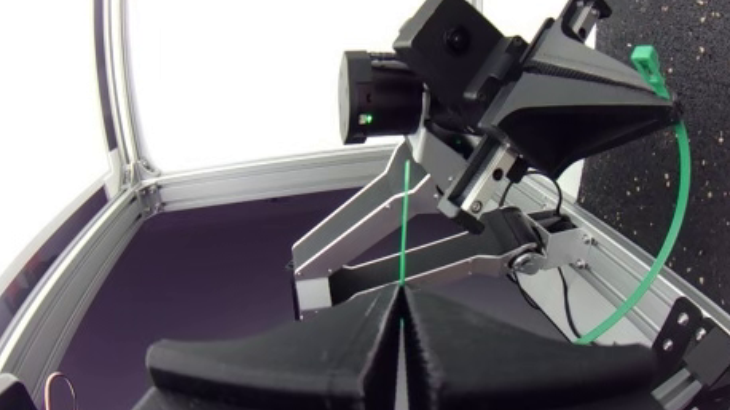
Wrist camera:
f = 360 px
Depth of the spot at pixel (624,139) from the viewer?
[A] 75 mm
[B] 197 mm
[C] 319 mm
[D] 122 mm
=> [D]
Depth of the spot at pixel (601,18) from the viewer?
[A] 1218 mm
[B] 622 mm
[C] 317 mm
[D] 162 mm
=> [D]
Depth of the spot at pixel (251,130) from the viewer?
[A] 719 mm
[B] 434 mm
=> [A]
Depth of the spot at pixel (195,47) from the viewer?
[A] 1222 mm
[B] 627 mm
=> [B]
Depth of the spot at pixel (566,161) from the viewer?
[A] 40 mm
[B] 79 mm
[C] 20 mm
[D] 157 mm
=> [D]
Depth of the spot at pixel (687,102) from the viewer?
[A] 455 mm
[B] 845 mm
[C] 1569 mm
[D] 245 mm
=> [D]
